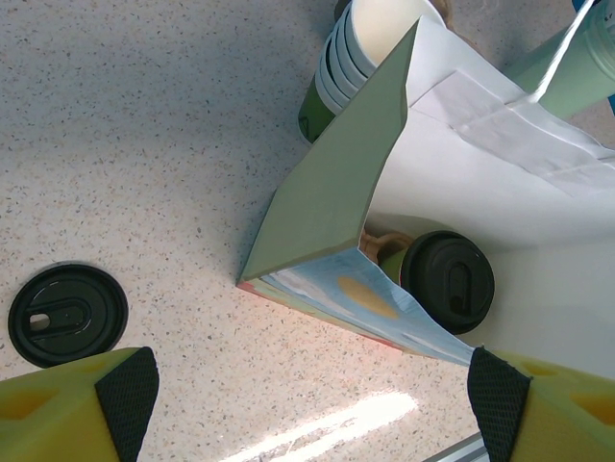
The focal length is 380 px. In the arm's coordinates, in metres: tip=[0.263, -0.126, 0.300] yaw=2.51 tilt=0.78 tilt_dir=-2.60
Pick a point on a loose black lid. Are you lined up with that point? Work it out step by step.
Loose black lid: at (67, 315)
Where the gripper would land if lowered straight down: (208, 331)
Gap right in the picture ~ -0.117 m
Gap up in the picture ~ 0.013 m
Picture right, in the arm's axes = (cos(yaw), sin(yaw)) = (cos(2.51), sin(2.51)) = (-0.807, 0.590)
Picture up, in the arm's axes = (-sin(yaw), cos(yaw)) = (-0.590, -0.807)
Move = gap right * picture right + gap up * picture up = -0.117 * (-0.807, 0.590) + 0.013 * (-0.590, -0.807) = (0.087, -0.080) m
Target = tip + move = (0.263, -0.126) + (0.087, -0.080) = (0.350, -0.206) m
Distance to move = sqrt(0.087**2 + (-0.080)**2) = 0.118 m
Lined up (within 0.02 m)? 0.118 >= 0.02, so no
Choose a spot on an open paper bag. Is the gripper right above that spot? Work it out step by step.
Open paper bag: at (327, 183)
Where the gripper would land if lowered straight down: (208, 331)
Gap right in the picture ~ 0.039 m
Gap up in the picture ~ 0.082 m
Picture right, in the arm's axes = (cos(yaw), sin(yaw)) = (cos(2.51), sin(2.51)) = (-0.807, 0.590)
Picture up, in the arm's axes = (-sin(yaw), cos(yaw)) = (-0.590, -0.807)
Move = gap right * picture right + gap up * picture up = 0.039 * (-0.807, 0.590) + 0.082 * (-0.590, -0.807) = (-0.080, -0.043) m
Target = tip + move = (0.263, -0.126) + (-0.080, -0.043) = (0.183, -0.169) m
Distance to move = sqrt((-0.080)**2 + (-0.043)**2) = 0.091 m
Lined up (within 0.02 m)? 0.091 >= 0.02, so no
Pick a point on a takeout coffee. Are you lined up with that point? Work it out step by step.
Takeout coffee: at (447, 281)
Where the gripper would land if lowered straight down: (208, 331)
Gap right in the picture ~ 0.177 m
Gap up in the picture ~ 0.041 m
Picture right, in the arm's axes = (cos(yaw), sin(yaw)) = (cos(2.51), sin(2.51)) = (-0.807, 0.590)
Picture up, in the arm's axes = (-sin(yaw), cos(yaw)) = (-0.590, -0.807)
Move = gap right * picture right + gap up * picture up = 0.177 * (-0.807, 0.590) + 0.041 * (-0.590, -0.807) = (-0.167, 0.071) m
Target = tip + move = (0.263, -0.126) + (-0.167, 0.071) = (0.096, -0.055) m
Distance to move = sqrt((-0.167)**2 + 0.071**2) = 0.181 m
Lined up (within 0.02 m)? 0.181 >= 0.02, so no
